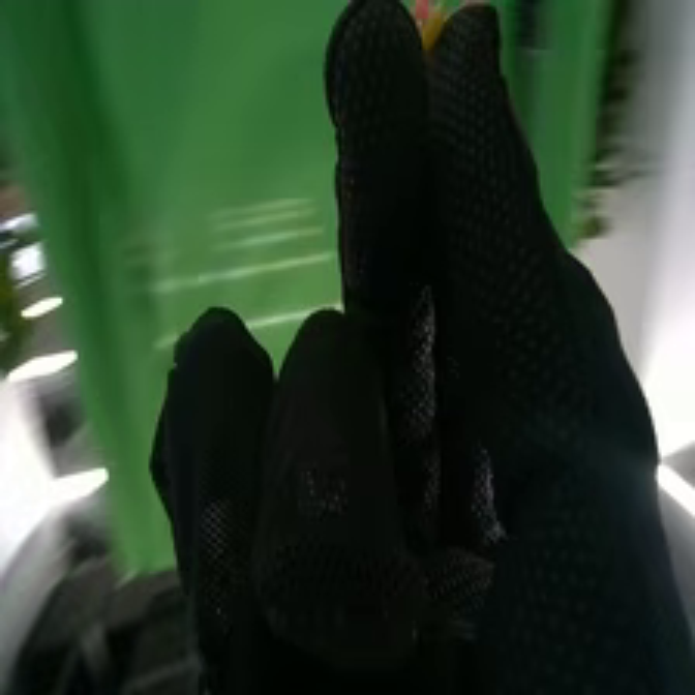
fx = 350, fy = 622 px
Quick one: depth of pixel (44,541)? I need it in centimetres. around 276 centimetres
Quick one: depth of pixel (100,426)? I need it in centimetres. around 117 centimetres
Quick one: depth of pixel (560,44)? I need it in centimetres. around 121 centimetres
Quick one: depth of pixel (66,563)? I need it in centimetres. around 284 centimetres
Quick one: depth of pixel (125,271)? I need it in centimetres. around 114 centimetres
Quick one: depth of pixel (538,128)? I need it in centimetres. around 126 centimetres
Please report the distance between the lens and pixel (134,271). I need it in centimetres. around 114 centimetres
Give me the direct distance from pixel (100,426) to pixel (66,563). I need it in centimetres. around 240 centimetres
